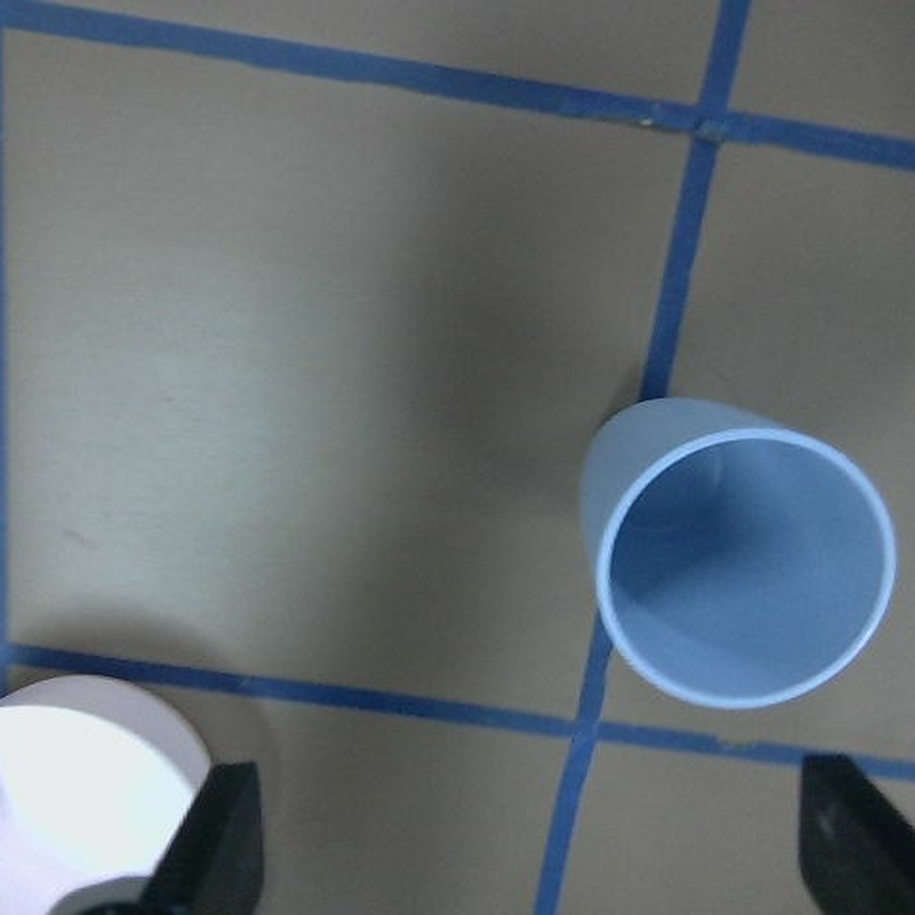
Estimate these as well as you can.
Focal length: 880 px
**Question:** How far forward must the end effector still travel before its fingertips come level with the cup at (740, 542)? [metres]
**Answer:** 0.146

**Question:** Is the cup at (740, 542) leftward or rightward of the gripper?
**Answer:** right

